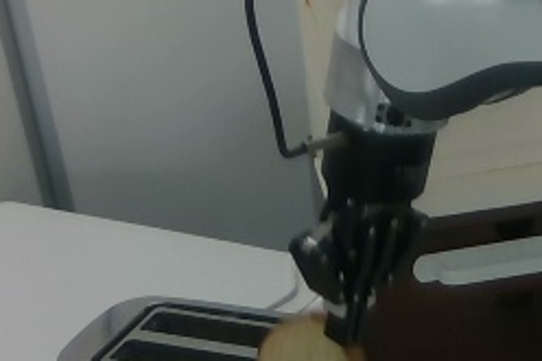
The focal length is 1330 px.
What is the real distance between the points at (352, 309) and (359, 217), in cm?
7.9
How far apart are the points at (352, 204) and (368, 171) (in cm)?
3.1
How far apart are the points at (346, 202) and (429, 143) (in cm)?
6.9
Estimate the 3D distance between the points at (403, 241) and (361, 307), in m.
0.058
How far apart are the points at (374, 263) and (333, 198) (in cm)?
7.3
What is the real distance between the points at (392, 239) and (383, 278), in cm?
4.3
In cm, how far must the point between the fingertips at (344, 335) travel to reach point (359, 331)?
1.4
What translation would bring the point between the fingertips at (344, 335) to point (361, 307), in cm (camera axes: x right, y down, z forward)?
1.3, -2.1, -1.5
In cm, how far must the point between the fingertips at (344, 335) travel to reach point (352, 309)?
3.5
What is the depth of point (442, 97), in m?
0.732
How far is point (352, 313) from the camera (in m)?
0.977
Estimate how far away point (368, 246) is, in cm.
93.7
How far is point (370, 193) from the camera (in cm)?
90.0
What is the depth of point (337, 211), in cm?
91.5
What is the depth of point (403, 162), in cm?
89.3
